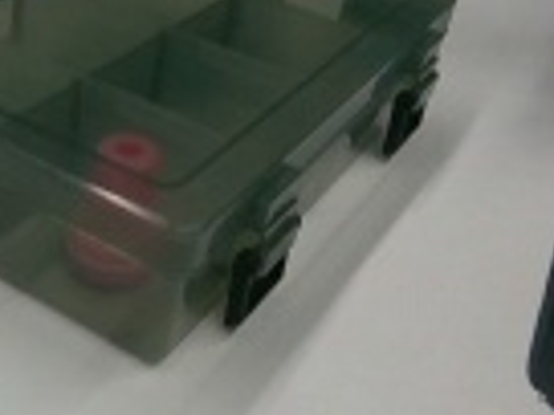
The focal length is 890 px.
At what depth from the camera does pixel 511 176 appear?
0.348 m

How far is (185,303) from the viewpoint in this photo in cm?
21.8

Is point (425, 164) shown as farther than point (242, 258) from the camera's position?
Yes

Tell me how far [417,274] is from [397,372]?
4.7cm

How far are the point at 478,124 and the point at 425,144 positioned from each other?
3.2cm

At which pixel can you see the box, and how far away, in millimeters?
(128, 107), 251 millimeters

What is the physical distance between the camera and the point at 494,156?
359 millimetres

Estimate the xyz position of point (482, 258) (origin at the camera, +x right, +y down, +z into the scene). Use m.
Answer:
(0.062, 0.017, 0.301)

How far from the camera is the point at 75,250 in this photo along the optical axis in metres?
0.220

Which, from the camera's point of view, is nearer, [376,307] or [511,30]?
[376,307]

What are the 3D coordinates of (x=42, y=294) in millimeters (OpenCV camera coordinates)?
(-63, 24, 233)

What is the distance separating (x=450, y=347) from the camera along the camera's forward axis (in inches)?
10.27

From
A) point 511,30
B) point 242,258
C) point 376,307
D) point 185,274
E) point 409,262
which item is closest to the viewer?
point 185,274

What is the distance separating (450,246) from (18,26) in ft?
0.546

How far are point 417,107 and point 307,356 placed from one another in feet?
0.402

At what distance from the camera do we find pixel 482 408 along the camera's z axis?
0.799 feet

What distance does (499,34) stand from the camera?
1.514ft

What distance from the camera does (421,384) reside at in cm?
24.5
